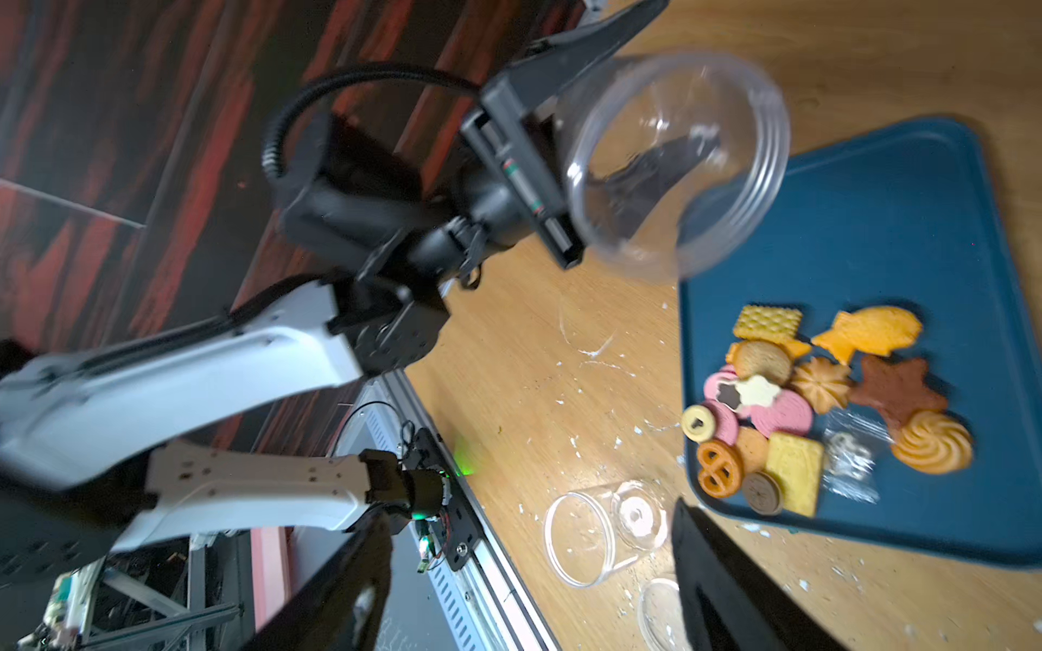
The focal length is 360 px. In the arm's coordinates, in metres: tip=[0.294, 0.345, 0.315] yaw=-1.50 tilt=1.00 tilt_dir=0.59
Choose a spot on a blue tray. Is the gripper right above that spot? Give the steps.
Blue tray: at (881, 229)
Spot straight below the gripper: (737, 487)
Error right in the picture ≈ 0.138 m
Error up in the picture ≈ 0.189 m
Picture right, in the arm's axes = (cos(yaw), sin(yaw)) = (cos(-1.50), sin(-1.50)) = (0.071, -0.997)
Picture up, in the arm's axes = (-sin(yaw), cos(yaw)) = (0.997, 0.071)
Move = error right × picture right + error up × picture up = 0.138 × (0.071, -0.997) + 0.189 × (0.997, 0.071) = (0.198, -0.124) m
New position = tip + move = (0.294, 0.345) + (0.198, -0.124) = (0.492, 0.221) m
Length of the move = √(0.198² + (-0.124)²) = 0.234 m
Lined up (within 0.02 m)? 0.234 ≥ 0.02, so no
